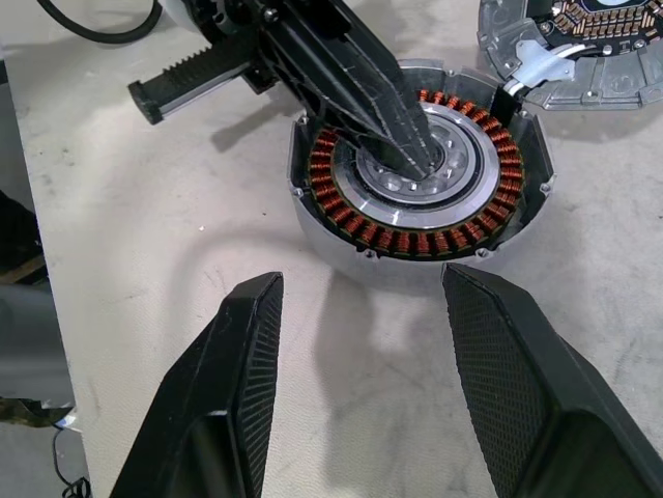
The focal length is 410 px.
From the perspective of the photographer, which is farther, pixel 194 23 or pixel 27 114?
pixel 27 114

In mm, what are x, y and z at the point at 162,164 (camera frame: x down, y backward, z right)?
(-41, -195, -78)

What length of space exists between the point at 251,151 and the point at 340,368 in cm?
10.8

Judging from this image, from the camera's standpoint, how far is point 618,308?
141 mm

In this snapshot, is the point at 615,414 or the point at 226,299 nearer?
the point at 615,414

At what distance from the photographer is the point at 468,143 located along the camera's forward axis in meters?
0.15

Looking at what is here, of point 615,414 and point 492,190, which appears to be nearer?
point 615,414

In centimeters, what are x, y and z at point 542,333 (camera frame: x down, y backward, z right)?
(1.4, -6.9, 3.7)

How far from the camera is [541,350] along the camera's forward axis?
0.07m

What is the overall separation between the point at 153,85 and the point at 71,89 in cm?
12.7

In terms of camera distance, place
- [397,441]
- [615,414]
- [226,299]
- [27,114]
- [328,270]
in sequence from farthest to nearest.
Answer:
[27,114], [328,270], [397,441], [226,299], [615,414]

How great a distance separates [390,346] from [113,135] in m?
0.17

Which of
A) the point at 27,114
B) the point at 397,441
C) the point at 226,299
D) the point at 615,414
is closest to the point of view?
the point at 615,414

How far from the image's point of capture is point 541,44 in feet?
0.49

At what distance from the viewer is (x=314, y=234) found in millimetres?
145

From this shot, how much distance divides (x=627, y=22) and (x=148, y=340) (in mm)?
203

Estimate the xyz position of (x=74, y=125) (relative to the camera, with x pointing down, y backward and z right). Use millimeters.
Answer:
(-67, -218, -134)

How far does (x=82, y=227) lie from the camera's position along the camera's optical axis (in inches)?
7.22

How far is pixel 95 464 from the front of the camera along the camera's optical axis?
0.449 feet

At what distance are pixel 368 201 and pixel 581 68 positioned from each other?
0.09 meters

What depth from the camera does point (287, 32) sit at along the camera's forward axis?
0.429 feet

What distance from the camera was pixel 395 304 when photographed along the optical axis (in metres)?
0.15

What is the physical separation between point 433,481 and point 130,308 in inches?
4.92
